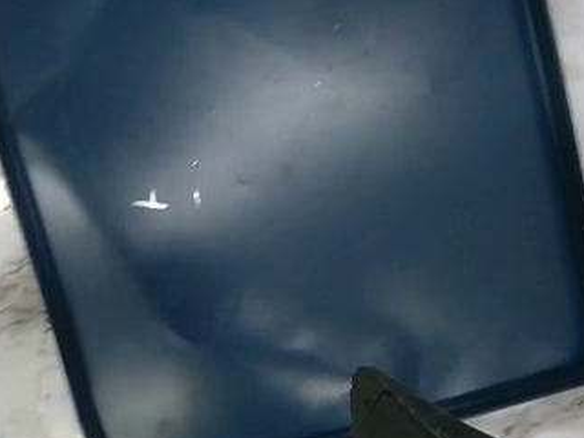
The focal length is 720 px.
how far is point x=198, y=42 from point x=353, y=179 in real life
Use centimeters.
About 8.1 centimeters
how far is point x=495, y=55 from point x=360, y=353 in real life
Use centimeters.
About 12.8 centimeters
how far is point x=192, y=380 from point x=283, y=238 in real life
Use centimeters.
About 6.9 centimeters
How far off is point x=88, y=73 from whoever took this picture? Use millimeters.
About 281 millimeters
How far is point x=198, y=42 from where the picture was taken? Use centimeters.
About 28.6 centimeters
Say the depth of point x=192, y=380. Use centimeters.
About 28.8 centimeters
